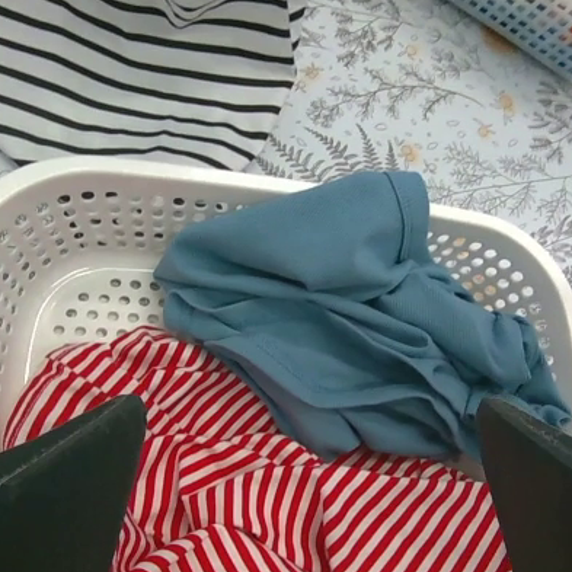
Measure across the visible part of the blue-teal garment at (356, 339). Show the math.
Physical size ≈ 16.3 cm
Edges: (301, 193), (400, 454)
Apparent size = √((400 − 301)² + (454 − 193)²) = 279 px
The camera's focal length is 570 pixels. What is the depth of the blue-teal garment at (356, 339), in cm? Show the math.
Depth = focal length × physical size ÷ apparent size = 570 × 16.3 ÷ 279 = 33.3 cm
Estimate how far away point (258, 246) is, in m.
0.307
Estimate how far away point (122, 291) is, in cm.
35.6
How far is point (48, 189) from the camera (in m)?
0.278
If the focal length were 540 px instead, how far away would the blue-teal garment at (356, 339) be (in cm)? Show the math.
Depth = focal length × physical size ÷ apparent size = 540 × 16.3 ÷ 279 = 31.5 cm
